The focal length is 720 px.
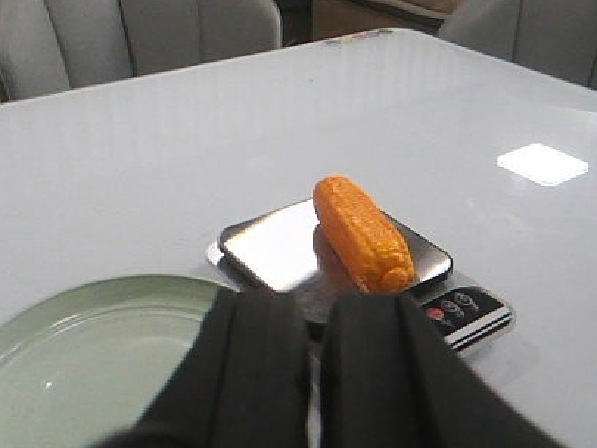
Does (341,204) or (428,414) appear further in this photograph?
(341,204)

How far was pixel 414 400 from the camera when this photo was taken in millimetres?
88

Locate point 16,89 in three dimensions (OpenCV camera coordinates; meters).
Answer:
(-0.422, -0.203, 1.090)

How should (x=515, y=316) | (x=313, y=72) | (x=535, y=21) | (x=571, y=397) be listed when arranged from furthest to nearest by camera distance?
(x=535, y=21), (x=313, y=72), (x=515, y=316), (x=571, y=397)

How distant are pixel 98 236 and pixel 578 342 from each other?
15.61 inches

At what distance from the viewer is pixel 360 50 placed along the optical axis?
109.4 cm

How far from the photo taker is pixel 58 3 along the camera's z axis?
3.861 ft

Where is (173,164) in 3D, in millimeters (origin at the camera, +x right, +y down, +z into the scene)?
(-130, -62, 753)

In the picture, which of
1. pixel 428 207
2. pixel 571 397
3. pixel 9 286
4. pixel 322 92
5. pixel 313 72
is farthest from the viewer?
pixel 313 72

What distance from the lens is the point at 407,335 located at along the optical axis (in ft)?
0.324

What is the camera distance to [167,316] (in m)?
0.525

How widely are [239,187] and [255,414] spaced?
63.2cm

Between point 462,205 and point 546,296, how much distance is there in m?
0.148

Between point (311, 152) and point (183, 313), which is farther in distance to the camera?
point (311, 152)

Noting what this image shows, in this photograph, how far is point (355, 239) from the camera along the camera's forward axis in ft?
1.626

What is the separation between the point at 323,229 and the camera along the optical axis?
1.798 ft

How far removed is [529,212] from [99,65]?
0.840 meters

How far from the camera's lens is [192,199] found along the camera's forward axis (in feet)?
2.264

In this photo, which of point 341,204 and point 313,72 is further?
point 313,72

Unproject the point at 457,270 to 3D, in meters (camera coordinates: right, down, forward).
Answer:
(0.131, 0.038, 0.597)

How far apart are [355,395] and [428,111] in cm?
83.0

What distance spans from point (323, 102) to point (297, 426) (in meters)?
0.843

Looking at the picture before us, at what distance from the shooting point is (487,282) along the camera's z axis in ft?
1.915
